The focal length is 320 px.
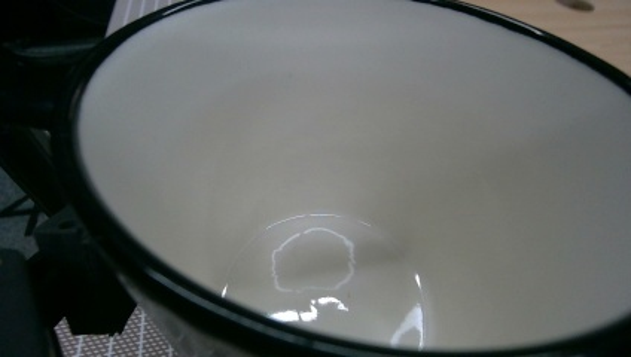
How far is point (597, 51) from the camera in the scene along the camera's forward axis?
361 mm

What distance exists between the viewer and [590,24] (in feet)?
1.321
